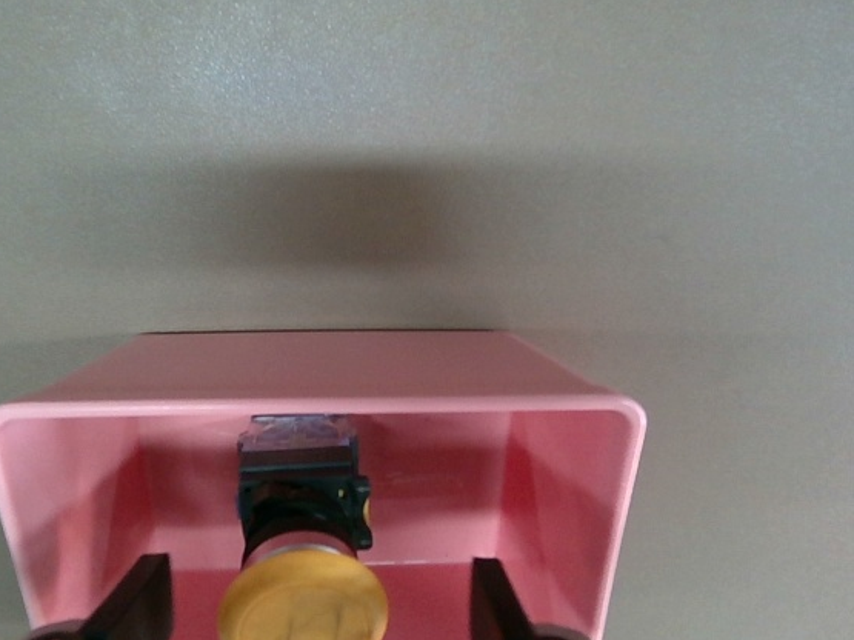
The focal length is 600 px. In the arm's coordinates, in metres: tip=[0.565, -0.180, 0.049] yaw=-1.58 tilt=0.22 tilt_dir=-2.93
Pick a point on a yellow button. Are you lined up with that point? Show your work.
Yellow button: pixel (302, 614)
Where the gripper would land: (326, 579)
Offset right in the picture: about -0.005 m
Offset up in the picture: about 0.016 m, after correcting for the viewing angle (in raw pixels, the point is below the landing spot)
Picture right, in the arm's axes = (cos(yaw), sin(yaw)) = (cos(-1.58), sin(-1.58)) = (-0.009, -1.000)
Picture up, in the arm's axes = (-sin(yaw), cos(yaw)) = (1.000, -0.009)
Move = offset right * picture right + offset up * picture up = -0.005 * (-0.009, -1.000) + 0.016 * (1.000, -0.009) = (0.016, 0.005) m
New position = tip + move = (0.565, -0.180) + (0.016, 0.005) = (0.581, -0.175) m
Distance to move = sqrt(0.016^2 + 0.005^2) = 0.017 m
Lined up (within 0.02 m)? 0.017 < 0.02, so yes
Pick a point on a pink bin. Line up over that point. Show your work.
Pink bin: pixel (496, 456)
Where the gripper would land: (326, 579)
Offset right in the picture: about 0.060 m
Offset up in the picture: about 0.010 m
Picture right, in the arm's axes = (cos(yaw), sin(yaw)) = (cos(-1.58), sin(-1.58)) = (-0.009, -1.000)
Picture up, in the arm's axes = (-sin(yaw), cos(yaw)) = (1.000, -0.009)
Move = offset right * picture right + offset up * picture up = 0.060 * (-0.009, -1.000) + 0.010 * (1.000, -0.009) = (0.009, -0.060) m
New position = tip + move = (0.565, -0.180) + (0.009, -0.060) = (0.574, -0.240) m
Distance to move = sqrt(0.009^2 + (-0.060)^2) = 0.061 m
Lined up before moving (within 0.02 m)? 0.061 >= 0.02, so no
